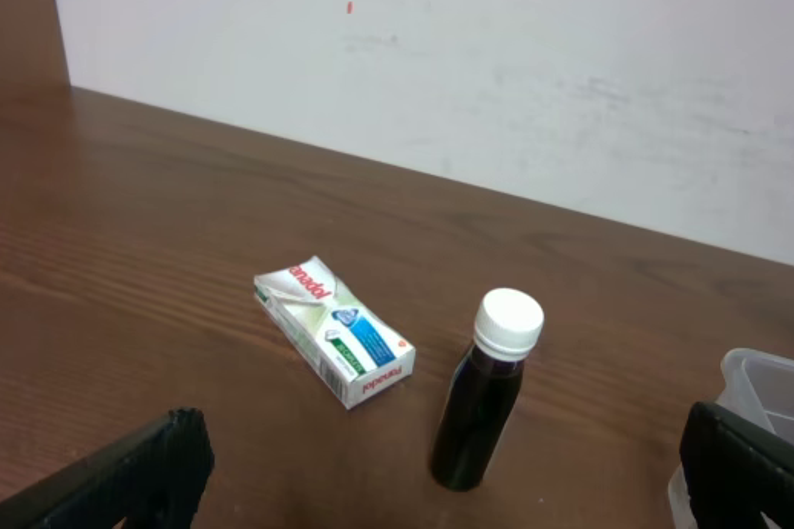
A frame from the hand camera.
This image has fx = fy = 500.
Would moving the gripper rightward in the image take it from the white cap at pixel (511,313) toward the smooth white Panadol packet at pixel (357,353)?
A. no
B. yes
A. no

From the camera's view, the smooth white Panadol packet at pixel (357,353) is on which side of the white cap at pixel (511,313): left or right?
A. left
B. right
A. left

